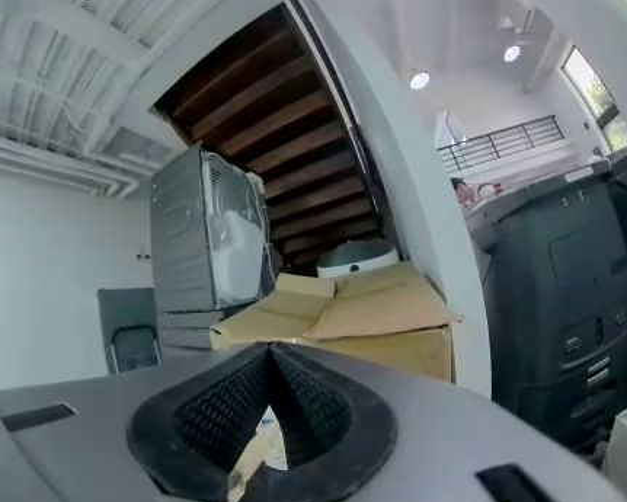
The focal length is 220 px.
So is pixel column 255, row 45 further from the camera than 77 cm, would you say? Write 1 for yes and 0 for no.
1
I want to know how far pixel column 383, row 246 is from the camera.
Somewhere near 132.4 cm.
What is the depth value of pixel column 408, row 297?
Its depth is about 47.8 cm.
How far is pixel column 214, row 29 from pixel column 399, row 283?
It comes to 156.5 cm.
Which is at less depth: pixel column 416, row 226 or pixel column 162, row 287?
pixel column 416, row 226
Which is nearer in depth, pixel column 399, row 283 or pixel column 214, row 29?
That would be pixel column 399, row 283.
